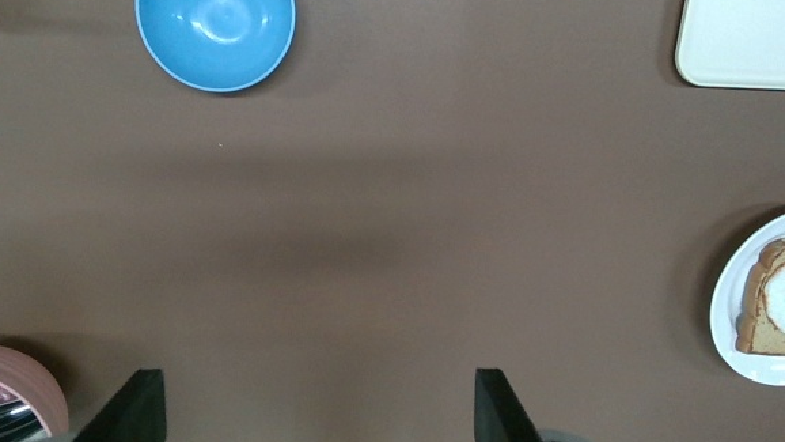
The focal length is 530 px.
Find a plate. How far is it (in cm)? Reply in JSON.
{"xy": [765, 369], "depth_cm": 60.0}
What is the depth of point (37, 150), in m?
0.512
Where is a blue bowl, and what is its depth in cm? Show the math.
Position in the image: (216, 6)
Edges: (136, 10), (295, 10)
Size in the image = 295 - 136 = 159 px
Real size ~ 13.3 cm
Depth = focal length * real size / size in the image = 530 * 13.3 / 159 = 44.3 cm
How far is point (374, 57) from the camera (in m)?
0.513
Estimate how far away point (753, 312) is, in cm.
58.8
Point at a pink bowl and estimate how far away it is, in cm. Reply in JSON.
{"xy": [7, 366], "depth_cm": 50.1}
